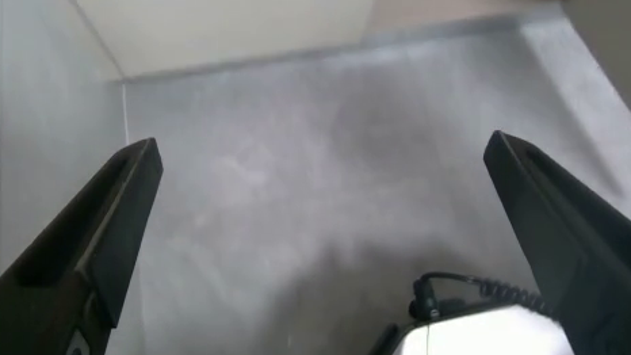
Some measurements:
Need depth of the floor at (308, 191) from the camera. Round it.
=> approx. 79 cm
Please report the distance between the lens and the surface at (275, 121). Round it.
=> approx. 82 cm
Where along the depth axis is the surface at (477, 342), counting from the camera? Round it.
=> approx. 51 cm
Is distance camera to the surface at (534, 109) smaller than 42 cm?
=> no
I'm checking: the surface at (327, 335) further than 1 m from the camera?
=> no
